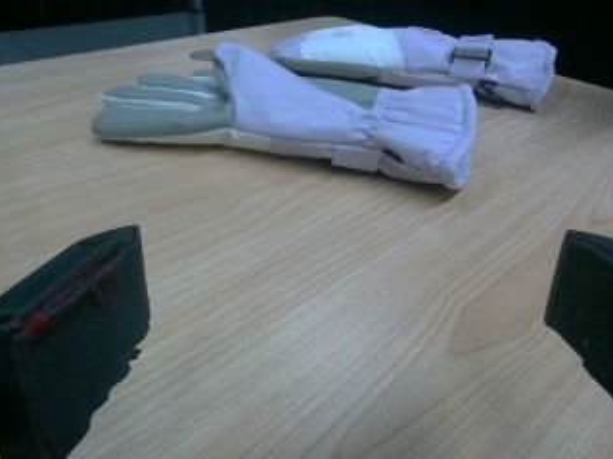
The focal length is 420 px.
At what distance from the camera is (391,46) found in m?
0.36

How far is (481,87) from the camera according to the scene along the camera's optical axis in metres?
0.34

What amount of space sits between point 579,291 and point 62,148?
0.29 metres

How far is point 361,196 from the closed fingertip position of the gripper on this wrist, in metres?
0.13

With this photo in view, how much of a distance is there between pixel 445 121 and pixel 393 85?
0.457ft

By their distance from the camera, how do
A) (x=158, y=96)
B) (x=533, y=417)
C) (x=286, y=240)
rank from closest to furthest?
(x=533, y=417)
(x=286, y=240)
(x=158, y=96)

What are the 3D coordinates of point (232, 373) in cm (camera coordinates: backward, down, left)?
(-14.4, 5.0, 2.5)

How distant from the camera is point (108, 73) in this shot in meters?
0.40

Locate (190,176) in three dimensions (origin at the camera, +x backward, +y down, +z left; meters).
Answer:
(-0.247, -0.031, 0.069)

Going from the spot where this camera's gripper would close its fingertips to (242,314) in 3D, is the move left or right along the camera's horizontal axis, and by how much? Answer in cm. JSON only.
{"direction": "left", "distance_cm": 3.6}

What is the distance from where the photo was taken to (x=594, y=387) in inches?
5.60

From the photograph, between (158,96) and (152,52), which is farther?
(152,52)

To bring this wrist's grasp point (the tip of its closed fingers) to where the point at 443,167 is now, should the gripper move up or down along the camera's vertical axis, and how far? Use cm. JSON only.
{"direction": "up", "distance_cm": 4.0}

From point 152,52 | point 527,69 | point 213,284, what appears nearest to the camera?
point 213,284

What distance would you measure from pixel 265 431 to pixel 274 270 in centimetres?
7.2

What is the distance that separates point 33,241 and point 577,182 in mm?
303

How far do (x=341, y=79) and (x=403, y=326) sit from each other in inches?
10.88

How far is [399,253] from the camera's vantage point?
197 millimetres

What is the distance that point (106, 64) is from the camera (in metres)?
0.42

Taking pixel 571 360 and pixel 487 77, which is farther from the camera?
pixel 487 77

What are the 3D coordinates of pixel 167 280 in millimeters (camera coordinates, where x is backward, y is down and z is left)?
(-179, 22, 60)

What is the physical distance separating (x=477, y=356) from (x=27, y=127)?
0.32m

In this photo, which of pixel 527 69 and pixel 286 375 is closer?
pixel 286 375

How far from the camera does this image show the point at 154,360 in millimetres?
147

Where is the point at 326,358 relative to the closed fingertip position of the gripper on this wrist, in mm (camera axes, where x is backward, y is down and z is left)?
(-36, 39, 3)

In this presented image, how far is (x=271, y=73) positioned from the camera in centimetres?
26.9

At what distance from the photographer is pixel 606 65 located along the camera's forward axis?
0.44 m
